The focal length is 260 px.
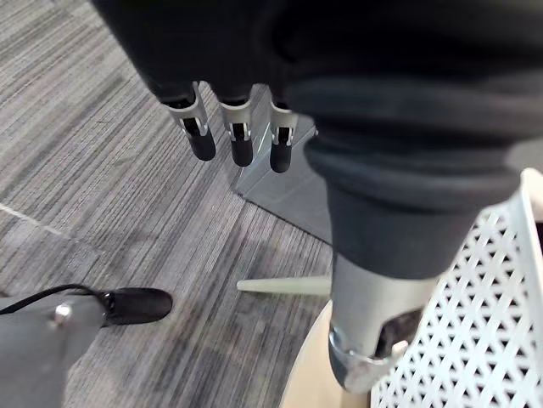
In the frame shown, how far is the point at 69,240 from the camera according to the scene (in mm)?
504

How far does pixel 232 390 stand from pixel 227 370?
41mm

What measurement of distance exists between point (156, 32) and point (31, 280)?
603 mm

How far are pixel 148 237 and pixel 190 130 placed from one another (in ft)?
1.547

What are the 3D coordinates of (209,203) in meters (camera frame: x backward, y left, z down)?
(-0.630, 0.170, -0.022)

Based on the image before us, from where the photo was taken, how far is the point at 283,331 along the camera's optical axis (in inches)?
24.12

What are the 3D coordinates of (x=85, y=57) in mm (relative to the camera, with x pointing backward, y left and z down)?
(-636, 477, -384)

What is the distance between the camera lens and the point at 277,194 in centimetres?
63.4

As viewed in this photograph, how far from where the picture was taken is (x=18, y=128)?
530 mm

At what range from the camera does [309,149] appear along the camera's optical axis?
0.062 metres

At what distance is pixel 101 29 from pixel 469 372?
0.979 metres

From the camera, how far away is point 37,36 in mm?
605

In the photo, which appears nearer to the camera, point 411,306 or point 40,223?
point 411,306

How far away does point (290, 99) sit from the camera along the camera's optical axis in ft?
0.200

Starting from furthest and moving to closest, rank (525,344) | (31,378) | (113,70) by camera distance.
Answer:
(113,70) → (31,378) → (525,344)

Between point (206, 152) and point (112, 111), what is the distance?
1.954ft

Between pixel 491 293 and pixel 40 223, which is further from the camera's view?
pixel 40 223

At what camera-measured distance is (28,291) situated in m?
0.458

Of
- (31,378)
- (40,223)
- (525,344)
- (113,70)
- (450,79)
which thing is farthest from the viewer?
(113,70)

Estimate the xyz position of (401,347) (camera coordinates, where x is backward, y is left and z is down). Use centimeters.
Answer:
(-7.8, -3.7, 4.0)

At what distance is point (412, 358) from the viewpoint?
0.211m

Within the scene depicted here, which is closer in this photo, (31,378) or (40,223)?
(31,378)

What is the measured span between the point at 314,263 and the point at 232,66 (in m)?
0.670
